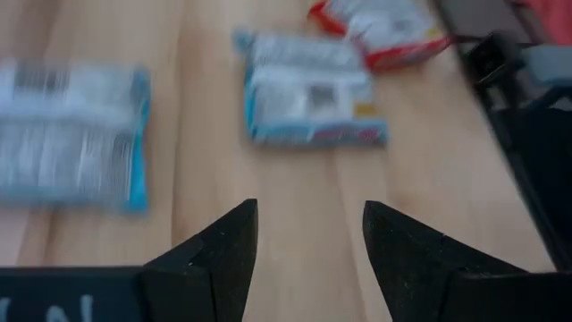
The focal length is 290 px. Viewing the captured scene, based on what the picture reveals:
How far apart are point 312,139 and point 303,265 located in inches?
4.06

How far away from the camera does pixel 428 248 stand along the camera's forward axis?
6.8cm

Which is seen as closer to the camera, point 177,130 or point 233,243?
point 233,243

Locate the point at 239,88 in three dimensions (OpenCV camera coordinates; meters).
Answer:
(-0.048, -0.075, 0.284)

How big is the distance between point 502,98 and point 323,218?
267mm

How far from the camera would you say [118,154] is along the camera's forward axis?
0.677 ft

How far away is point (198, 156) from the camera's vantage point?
0.805ft

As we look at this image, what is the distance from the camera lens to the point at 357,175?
0.273 meters

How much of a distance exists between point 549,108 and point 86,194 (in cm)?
45.3

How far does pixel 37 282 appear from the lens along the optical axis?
0.110 ft

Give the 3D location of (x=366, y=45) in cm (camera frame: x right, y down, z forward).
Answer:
(8.2, -12.4, 29.9)

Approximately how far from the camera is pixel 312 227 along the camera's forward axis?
24.2cm

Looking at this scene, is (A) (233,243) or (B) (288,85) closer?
(A) (233,243)

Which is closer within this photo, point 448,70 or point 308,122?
point 308,122

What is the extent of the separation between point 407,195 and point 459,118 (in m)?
0.134

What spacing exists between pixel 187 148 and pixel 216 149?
0.024 metres

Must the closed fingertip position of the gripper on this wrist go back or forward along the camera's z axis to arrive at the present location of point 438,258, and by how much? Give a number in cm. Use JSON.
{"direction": "back", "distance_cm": 4.6}

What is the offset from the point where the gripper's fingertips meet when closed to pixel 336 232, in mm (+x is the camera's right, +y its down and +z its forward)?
(31, 38, 135)

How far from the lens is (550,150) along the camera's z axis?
32.1cm

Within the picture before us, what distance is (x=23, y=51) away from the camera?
0.250 m

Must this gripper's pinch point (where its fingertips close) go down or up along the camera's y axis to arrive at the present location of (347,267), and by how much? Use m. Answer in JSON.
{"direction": "down", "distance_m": 0.065}

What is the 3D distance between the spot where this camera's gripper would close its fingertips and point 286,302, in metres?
0.133

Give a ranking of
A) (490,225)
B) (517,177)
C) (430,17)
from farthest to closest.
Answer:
(430,17), (517,177), (490,225)

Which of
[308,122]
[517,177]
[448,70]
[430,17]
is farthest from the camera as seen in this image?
[430,17]

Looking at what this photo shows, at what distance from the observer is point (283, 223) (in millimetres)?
238

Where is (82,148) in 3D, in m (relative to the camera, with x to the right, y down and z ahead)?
(-0.140, -0.011, 0.196)

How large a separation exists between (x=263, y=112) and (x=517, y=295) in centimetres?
20.8
